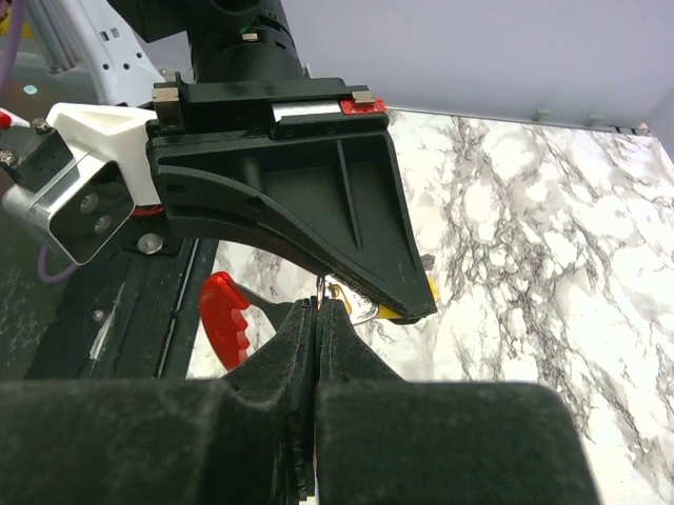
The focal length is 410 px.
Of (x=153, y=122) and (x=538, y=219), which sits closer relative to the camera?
(x=153, y=122)

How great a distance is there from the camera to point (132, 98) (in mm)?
412

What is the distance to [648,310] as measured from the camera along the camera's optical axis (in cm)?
51.3

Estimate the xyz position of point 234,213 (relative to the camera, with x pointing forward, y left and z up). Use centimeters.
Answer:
(17.4, 4.5, 1.8)

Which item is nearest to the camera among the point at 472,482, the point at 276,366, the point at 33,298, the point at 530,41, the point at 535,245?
the point at 472,482

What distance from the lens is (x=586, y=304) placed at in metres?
0.510

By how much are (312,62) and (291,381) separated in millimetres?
713

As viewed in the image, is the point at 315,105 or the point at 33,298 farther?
the point at 33,298

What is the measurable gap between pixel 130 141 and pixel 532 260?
0.508m

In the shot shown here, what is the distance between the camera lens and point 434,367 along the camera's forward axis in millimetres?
449

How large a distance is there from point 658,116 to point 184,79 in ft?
2.781

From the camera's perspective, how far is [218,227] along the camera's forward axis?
18.8 centimetres

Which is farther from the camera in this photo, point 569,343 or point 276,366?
point 569,343

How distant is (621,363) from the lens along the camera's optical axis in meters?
0.470

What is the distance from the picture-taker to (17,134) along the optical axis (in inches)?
6.14

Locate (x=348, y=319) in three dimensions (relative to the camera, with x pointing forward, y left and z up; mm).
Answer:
(119, -2, -18)

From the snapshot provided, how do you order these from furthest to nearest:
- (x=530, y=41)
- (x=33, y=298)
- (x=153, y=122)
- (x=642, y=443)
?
(x=530, y=41), (x=33, y=298), (x=642, y=443), (x=153, y=122)

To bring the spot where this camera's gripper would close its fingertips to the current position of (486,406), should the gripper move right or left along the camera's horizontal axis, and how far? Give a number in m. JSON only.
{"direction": "right", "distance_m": 0.017}

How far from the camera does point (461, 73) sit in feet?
2.302

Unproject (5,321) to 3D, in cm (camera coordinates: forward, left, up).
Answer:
(43.7, 35.8, -7.1)

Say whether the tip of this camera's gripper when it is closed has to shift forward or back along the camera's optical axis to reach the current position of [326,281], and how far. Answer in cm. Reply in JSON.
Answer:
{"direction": "forward", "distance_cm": 2.7}

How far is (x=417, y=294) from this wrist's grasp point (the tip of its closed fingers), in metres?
0.041

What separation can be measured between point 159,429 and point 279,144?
0.151 metres

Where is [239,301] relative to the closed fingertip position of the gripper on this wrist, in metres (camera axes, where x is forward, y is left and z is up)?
(0.032, 0.038, -0.001)

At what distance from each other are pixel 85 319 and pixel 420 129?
54.5 cm

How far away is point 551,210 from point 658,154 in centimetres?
27.7

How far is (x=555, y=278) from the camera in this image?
53.0 centimetres
